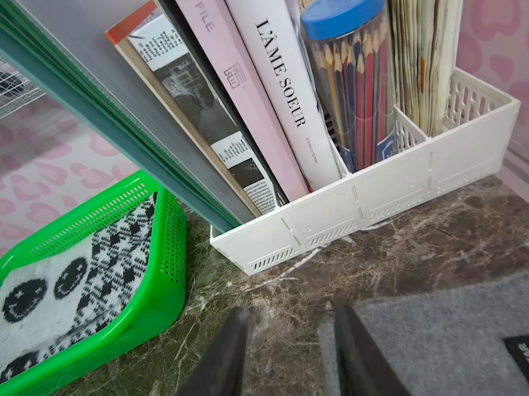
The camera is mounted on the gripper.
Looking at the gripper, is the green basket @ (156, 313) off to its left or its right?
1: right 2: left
2
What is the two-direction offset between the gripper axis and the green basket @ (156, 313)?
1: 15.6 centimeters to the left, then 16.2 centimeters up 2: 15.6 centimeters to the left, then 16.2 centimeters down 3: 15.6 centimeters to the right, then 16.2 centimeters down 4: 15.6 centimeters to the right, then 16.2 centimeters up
2
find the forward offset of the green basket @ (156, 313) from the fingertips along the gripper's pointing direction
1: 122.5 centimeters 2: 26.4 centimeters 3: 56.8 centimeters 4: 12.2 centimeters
4
